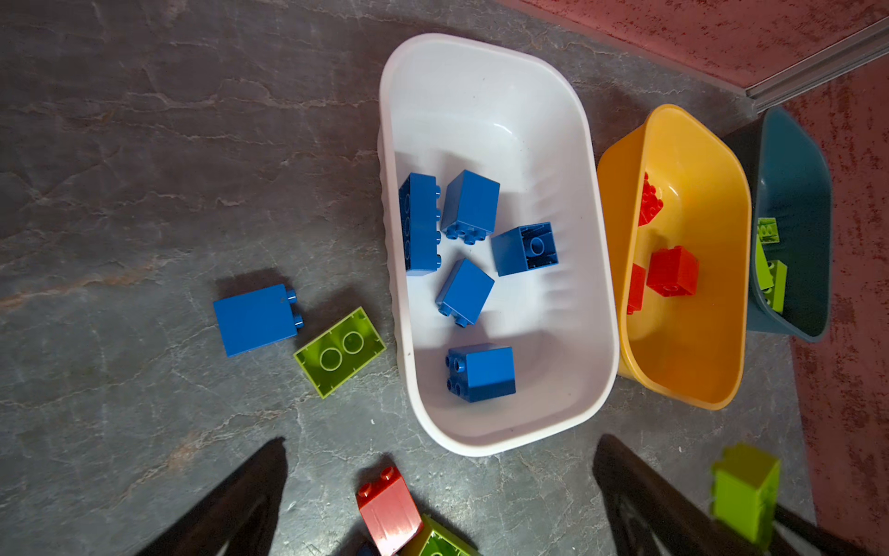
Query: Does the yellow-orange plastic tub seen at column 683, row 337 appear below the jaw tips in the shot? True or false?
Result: False.
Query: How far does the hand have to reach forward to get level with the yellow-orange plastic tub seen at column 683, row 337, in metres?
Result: Around 0.21m forward.
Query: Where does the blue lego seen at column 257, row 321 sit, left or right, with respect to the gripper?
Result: The answer is left.
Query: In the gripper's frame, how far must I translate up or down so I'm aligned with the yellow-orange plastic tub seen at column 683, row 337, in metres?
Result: Go 0.12m down.
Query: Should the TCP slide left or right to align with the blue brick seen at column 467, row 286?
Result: Right, I think.
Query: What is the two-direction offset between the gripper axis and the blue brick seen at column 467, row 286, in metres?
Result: The gripper should go 0.02m to the right and 0.03m down.
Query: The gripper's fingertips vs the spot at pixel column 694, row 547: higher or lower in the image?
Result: The gripper's fingertips are higher in the image.
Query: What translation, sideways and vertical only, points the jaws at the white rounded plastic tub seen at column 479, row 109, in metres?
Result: Approximately 0.04m to the right and 0.09m up.
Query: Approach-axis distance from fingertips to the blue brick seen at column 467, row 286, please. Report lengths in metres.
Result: 0.15m or so.
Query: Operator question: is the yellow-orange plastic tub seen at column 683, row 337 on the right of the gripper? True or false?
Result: True.
